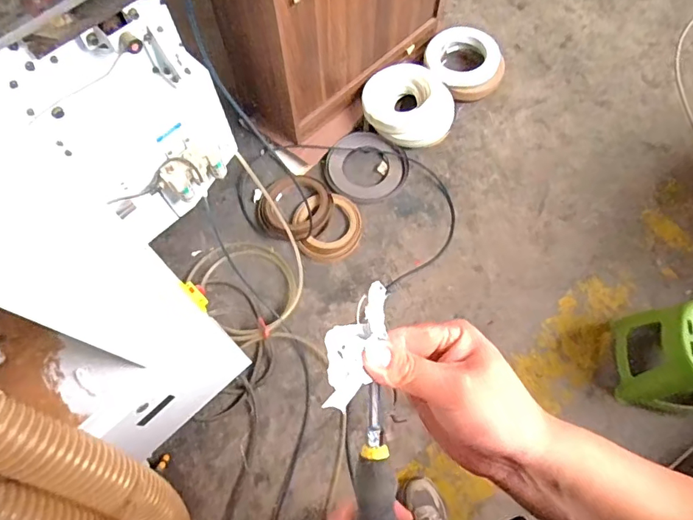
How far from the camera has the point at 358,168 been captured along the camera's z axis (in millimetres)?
1804

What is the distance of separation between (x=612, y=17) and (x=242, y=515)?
2.701m

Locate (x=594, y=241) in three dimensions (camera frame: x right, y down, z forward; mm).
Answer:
(875, -65, 1653)

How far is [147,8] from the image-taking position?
1.125 m

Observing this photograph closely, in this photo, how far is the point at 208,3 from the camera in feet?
4.788

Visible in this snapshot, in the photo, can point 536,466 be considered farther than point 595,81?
No

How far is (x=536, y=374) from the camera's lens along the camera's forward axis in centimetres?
144.8

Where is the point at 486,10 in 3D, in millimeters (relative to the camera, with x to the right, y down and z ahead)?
(680, -1216, 2282)

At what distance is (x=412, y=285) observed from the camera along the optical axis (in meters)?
1.596

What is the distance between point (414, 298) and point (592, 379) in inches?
24.04

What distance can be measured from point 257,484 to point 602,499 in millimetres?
1273

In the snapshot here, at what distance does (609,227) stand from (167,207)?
58.96 inches

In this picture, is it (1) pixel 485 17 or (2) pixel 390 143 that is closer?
(2) pixel 390 143

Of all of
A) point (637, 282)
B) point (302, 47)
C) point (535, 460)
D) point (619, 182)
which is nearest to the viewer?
point (535, 460)

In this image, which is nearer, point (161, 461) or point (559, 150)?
point (161, 461)

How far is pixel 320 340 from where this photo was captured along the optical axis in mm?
1540

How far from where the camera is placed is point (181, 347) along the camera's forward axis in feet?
3.433

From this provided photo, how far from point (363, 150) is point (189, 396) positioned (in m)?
1.107

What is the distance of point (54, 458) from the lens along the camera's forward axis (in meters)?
0.799

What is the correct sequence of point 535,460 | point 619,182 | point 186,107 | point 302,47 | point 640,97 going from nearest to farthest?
point 535,460
point 186,107
point 302,47
point 619,182
point 640,97

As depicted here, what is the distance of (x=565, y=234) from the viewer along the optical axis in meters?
1.684

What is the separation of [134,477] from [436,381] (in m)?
0.876

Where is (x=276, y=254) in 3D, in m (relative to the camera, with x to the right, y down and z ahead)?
(-0.251, -0.021, 1.671)
